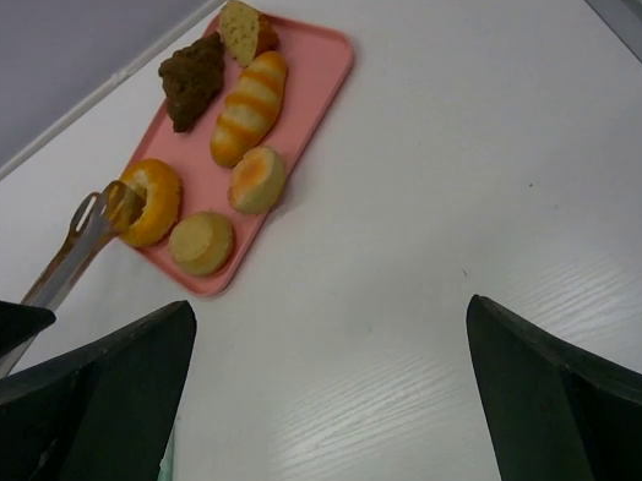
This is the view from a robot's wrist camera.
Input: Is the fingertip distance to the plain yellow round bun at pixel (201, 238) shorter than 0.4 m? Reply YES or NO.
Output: YES
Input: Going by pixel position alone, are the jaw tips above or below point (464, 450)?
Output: above
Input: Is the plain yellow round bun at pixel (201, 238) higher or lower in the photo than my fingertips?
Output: higher
